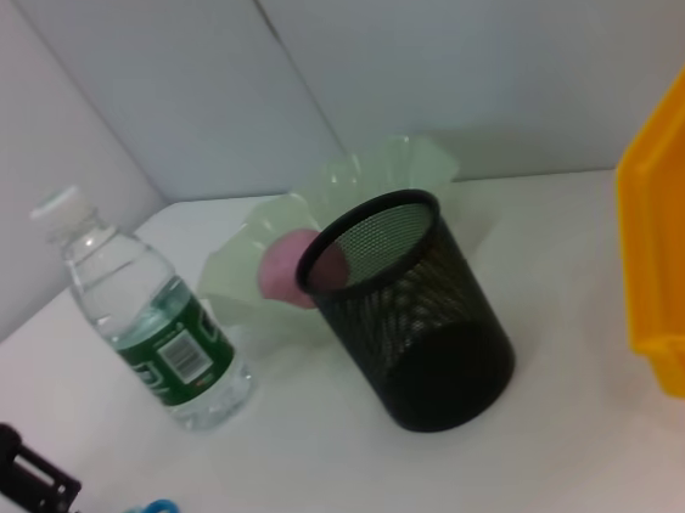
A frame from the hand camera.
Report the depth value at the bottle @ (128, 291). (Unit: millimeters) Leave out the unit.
448
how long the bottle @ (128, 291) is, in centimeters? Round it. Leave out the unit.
18
